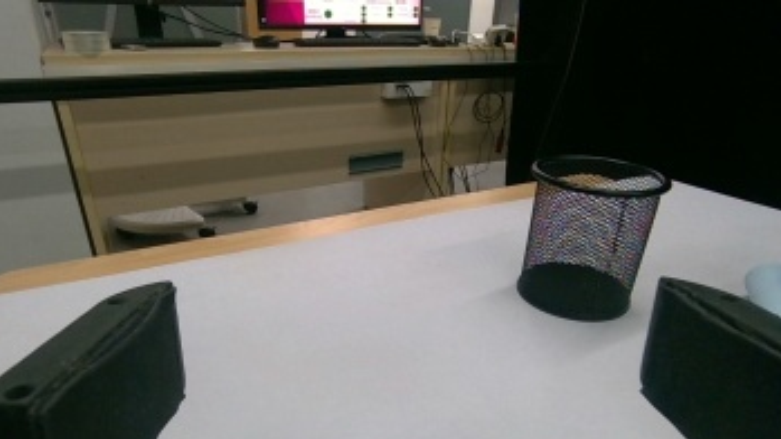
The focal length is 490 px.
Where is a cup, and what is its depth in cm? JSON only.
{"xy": [598, 193], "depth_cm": 30.3}
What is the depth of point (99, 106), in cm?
122.9
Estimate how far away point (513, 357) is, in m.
0.31
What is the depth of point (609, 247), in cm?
32.0
